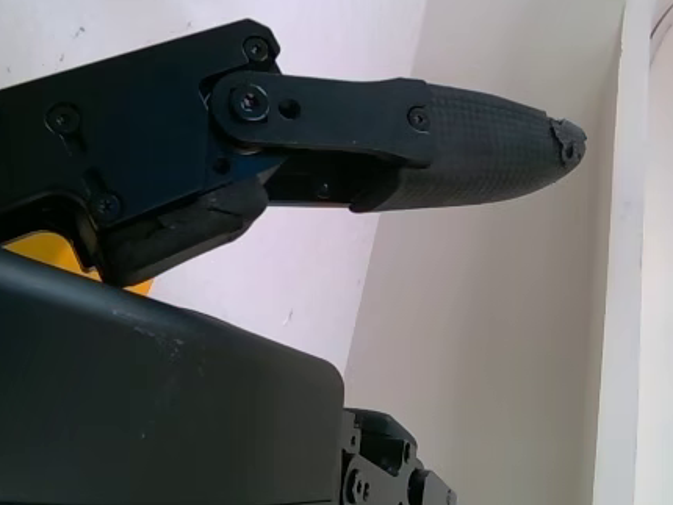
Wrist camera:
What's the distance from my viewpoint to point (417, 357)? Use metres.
Roughly 0.686 m.

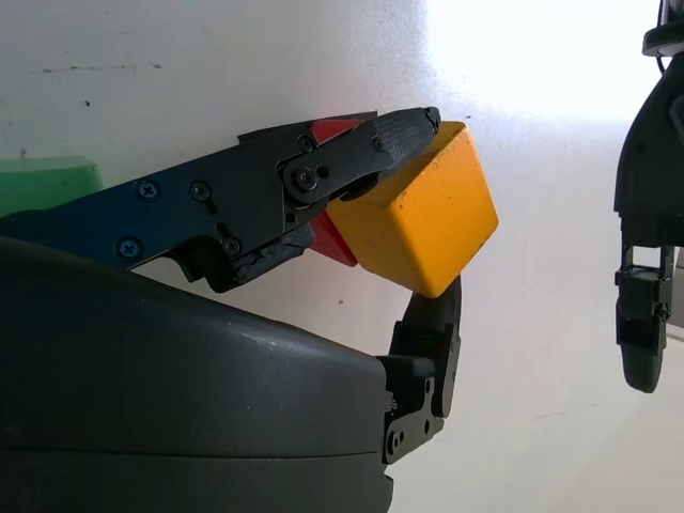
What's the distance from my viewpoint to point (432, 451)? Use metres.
Roughly 0.391 m.

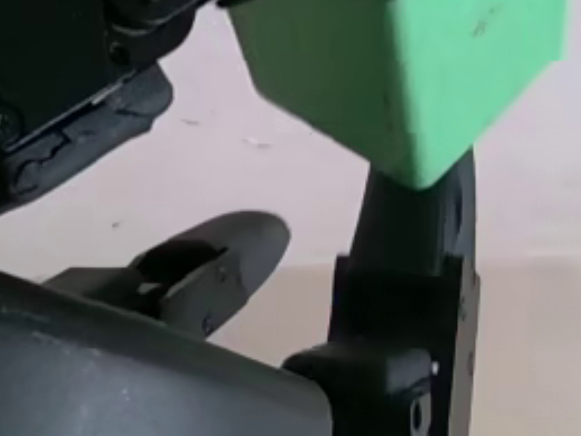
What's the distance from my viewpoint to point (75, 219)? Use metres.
Roughly 0.587 m.

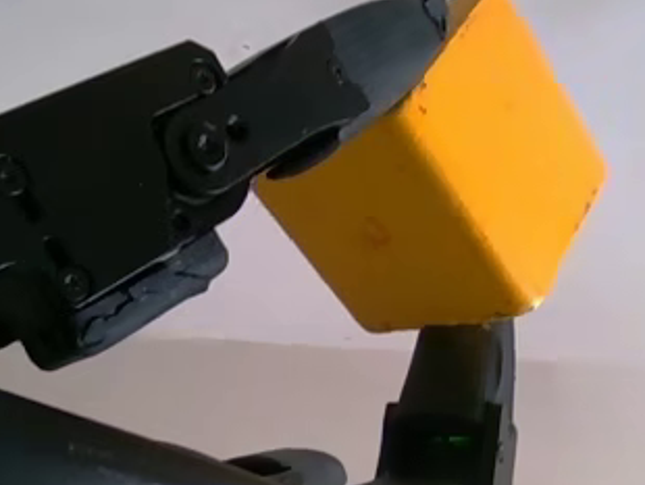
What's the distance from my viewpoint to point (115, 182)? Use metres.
Roughly 0.088 m.

